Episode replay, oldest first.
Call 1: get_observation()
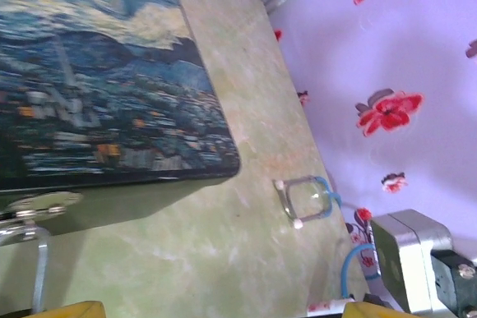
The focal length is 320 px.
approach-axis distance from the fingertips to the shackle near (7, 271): 2.0 inches
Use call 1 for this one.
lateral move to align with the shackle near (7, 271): 4.2 inches left
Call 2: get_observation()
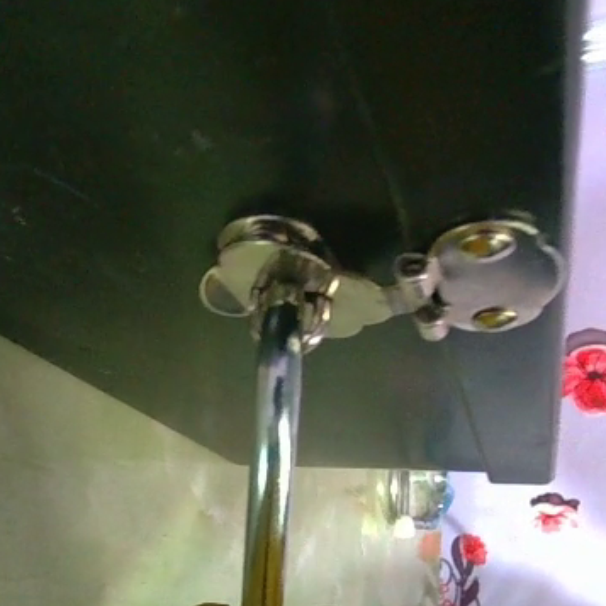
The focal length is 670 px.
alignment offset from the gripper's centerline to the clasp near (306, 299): 0.1 inches right, 1.8 inches up
